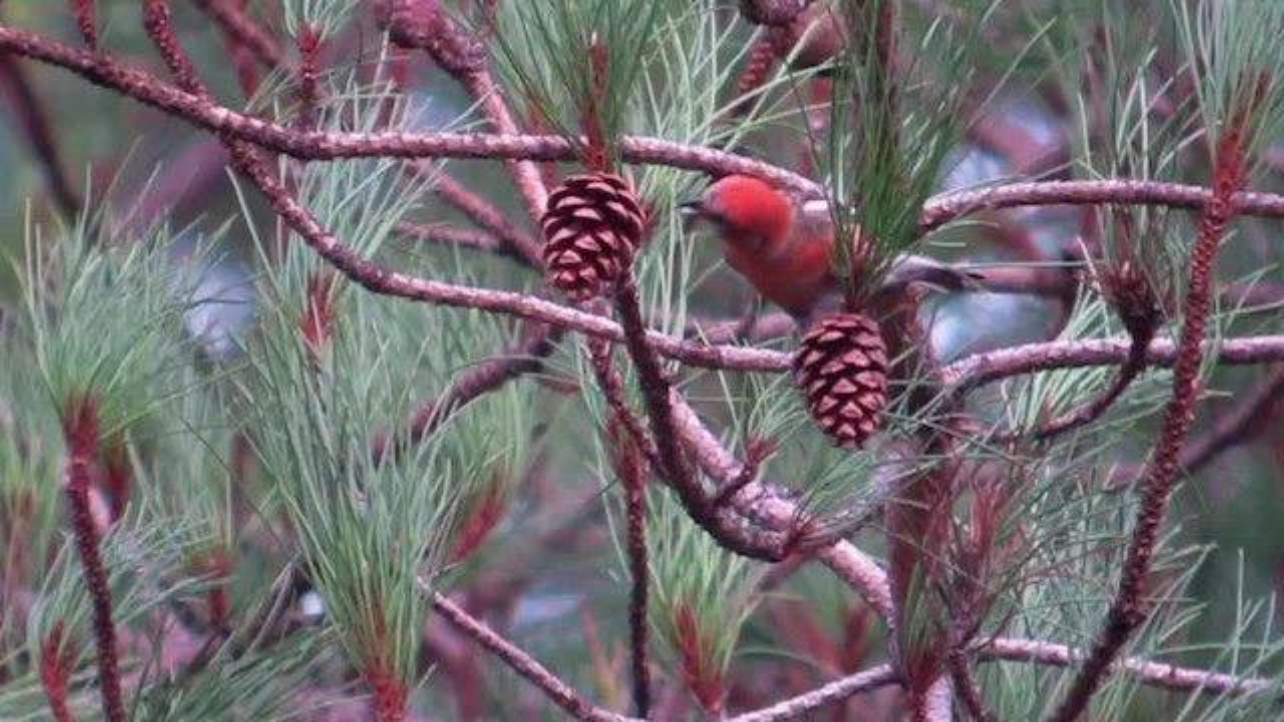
- How wide does the red bird measure (meters)?
- My estimate is 0.06 m.
- How much jaw opening does the pine cone at 843,376 require (meters)?
- About 0.04 m.
- If you measured the pine cone at 843,376 with a tape, what would you get along its longest side (meters)?
- close to 0.06 m
- Along its longest axis, how long is the red bird (meters)?
- I'd guess 0.15 m.
- So how far away from us is the pine cone at 843,376 in this picture (meters)?
- It's roughly 1.50 m from the lens.
